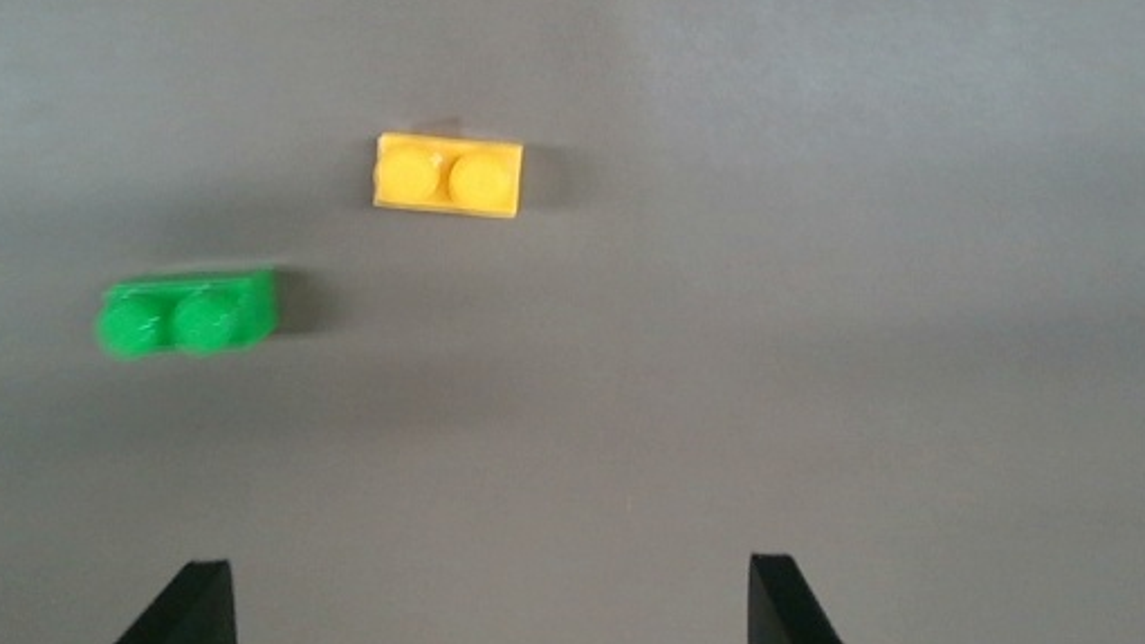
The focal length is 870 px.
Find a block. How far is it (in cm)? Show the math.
Location: (420, 173)
Edge pixels: (375, 169), (518, 181)
Span in the image = sqrt((518 - 375)^2 + (181 - 169)^2) = 144 px
Actual span ≈ 6.1 cm
Depth = focal length * actual span / span in the image = 870 * 6.1 / 144 = 36.9 cm
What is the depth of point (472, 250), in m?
0.424
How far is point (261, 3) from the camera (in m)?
0.404
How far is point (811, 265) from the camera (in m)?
0.429
